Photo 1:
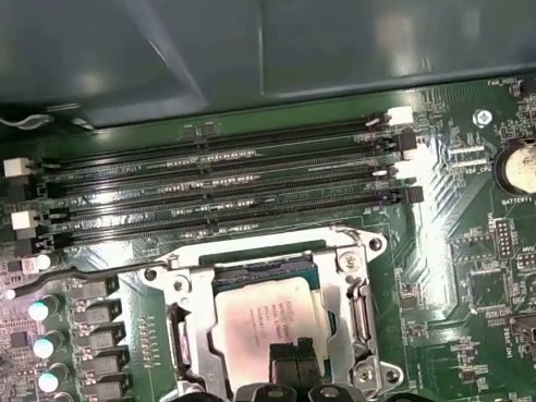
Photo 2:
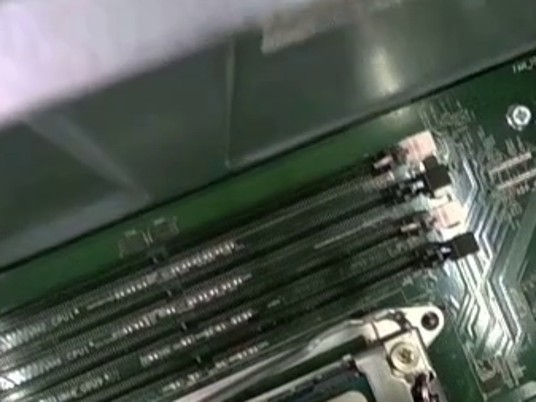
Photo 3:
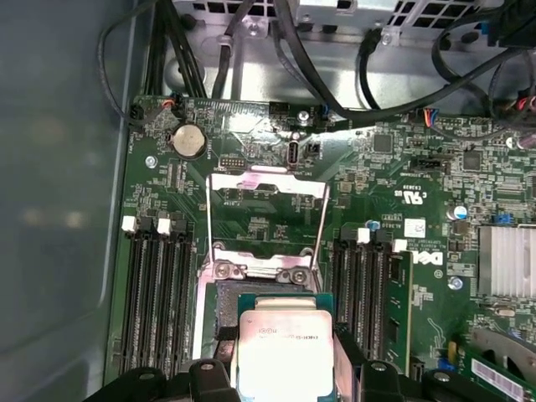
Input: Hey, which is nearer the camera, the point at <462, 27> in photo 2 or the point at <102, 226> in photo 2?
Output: the point at <462, 27> in photo 2
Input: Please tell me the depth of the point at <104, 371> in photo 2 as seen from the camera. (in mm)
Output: 177 millimeters
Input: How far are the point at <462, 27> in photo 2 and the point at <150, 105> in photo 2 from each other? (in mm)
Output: 67 millimeters
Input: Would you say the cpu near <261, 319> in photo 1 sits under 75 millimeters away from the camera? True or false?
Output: false
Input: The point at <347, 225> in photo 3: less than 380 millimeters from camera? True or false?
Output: true
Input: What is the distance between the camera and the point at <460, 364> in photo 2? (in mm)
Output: 187 millimeters
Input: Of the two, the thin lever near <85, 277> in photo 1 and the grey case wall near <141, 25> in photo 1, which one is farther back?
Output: the thin lever
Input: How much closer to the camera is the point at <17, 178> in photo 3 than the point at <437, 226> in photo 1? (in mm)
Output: 57 millimeters
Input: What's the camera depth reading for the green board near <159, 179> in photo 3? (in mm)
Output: 210 millimeters
